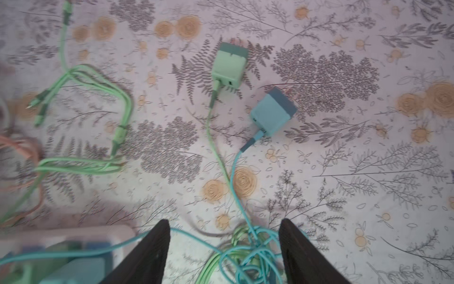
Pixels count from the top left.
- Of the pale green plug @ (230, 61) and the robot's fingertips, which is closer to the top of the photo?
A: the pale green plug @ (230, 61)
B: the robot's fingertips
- A
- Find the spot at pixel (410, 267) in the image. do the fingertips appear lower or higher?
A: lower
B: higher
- B
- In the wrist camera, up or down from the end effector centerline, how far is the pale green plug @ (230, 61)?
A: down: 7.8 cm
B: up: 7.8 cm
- B
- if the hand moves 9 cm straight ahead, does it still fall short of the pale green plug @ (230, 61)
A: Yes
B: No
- A
